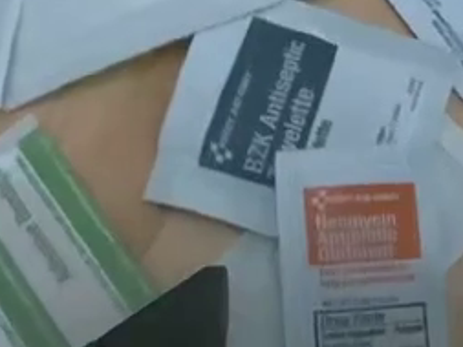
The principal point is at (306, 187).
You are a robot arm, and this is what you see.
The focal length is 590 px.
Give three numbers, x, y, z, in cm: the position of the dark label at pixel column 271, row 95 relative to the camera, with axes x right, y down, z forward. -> (-0.6, -1.9, 12.6)
